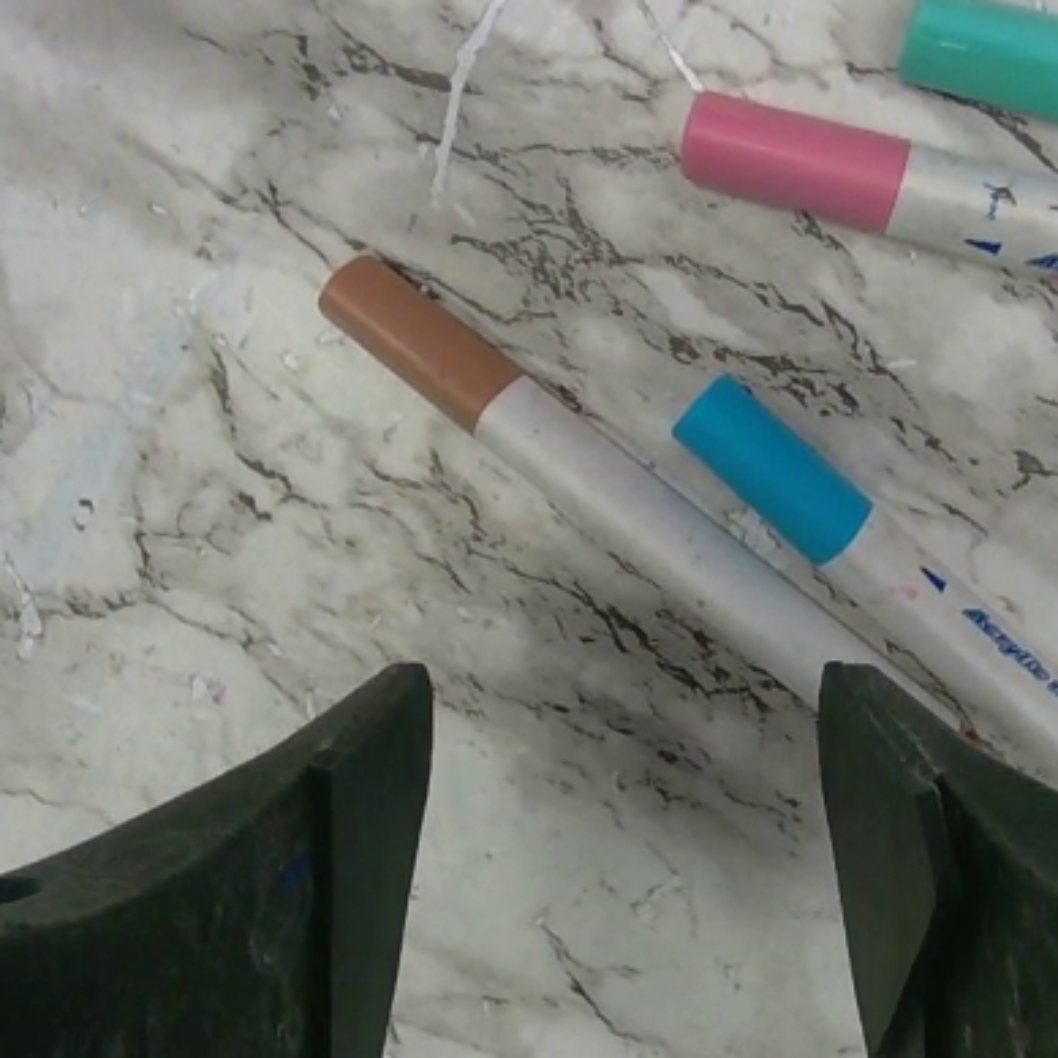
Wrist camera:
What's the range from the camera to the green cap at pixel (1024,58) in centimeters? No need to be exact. I'd estimate 14 cm.
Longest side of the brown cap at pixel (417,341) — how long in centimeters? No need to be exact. around 3 cm
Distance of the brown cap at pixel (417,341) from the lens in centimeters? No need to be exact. Roughly 16 cm.
